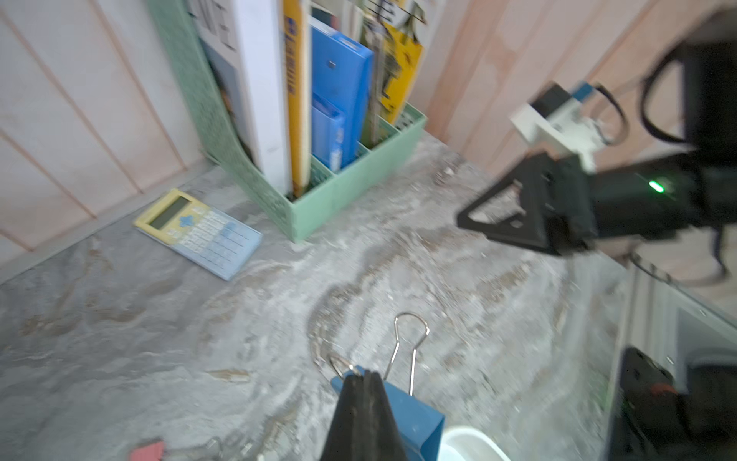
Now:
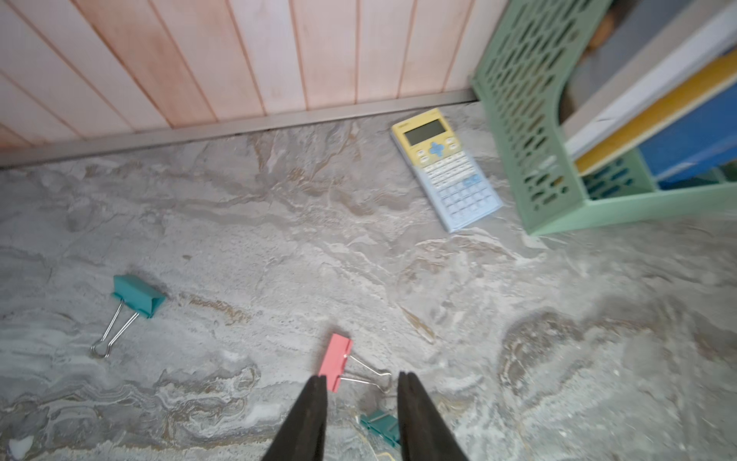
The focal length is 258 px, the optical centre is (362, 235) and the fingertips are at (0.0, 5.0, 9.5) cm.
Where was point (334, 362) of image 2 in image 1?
out of view
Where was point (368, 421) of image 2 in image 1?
out of view
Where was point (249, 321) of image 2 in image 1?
out of view
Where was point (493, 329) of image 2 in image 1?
[295, 330]
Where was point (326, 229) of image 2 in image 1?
[94, 355]
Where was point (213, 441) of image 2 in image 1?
out of view
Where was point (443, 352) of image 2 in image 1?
[261, 380]
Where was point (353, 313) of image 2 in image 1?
[157, 413]
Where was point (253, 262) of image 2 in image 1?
out of view
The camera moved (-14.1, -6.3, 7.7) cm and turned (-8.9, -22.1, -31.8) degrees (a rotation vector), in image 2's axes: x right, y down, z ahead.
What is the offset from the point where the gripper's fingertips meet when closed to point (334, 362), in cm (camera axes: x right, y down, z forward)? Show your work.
In image 1: out of view, so can't triangulate
Estimated depth ≈ 27.0 cm
Right of the camera ≈ -2.9 cm
Down from the camera ≈ 12.4 cm
Offset = (right, down, depth) - fingertips = (-2.9, 12.4, 27.0) - (0.0, 5.0, 9.5) = (-2.9, 7.4, 17.5) cm
Between the fingers? no
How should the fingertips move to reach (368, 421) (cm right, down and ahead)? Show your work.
In image 1: out of view, so can't triangulate
Estimated depth ≈ 25.4 cm
Right of the camera ≈ 0.7 cm
Down from the camera ≈ 17.1 cm
Offset = (right, down, depth) - fingertips = (0.7, 17.1, 25.4) - (0.0, 5.0, 9.5) = (0.7, 12.1, 15.9) cm
Between the fingers? no
